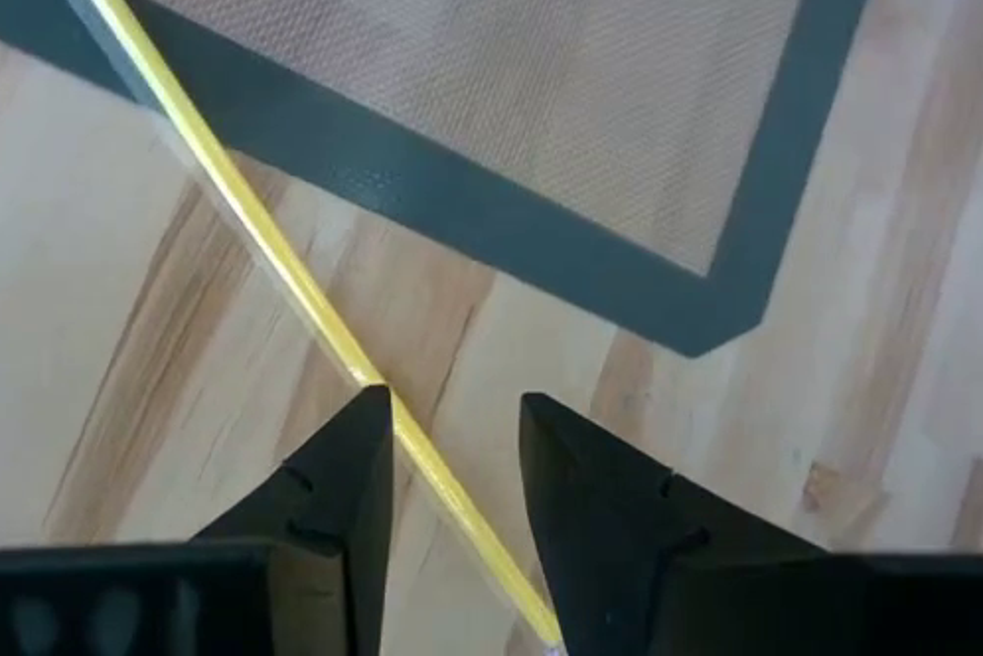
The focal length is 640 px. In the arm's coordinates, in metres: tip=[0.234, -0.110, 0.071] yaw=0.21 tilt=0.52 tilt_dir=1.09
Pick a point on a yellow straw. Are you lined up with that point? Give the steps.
Yellow straw: at (482, 538)
Spot straight below the gripper: (345, 383)
Gap right in the image ≈ 0.043 m
Gap up in the image ≈ -0.049 m
Image right, in the arm's axes = (cos(yaw), sin(yaw)) = (cos(0.21), sin(0.21)) = (0.978, 0.208)
Image up, in the arm's axes = (-sin(yaw), cos(yaw)) = (-0.208, 0.978)
Move = gap right × image right + gap up × image up = 0.043 × (0.978, 0.208) + (-0.049) × (-0.208, 0.978) = (0.052, -0.039) m
New position = tip + move = (0.234, -0.110) + (0.052, -0.039) = (0.286, -0.149) m
Distance to move = √(0.052² + (-0.039)²) = 0.065 m
Lined up (within 0.02 m)? 0.065 ≥ 0.02, so no
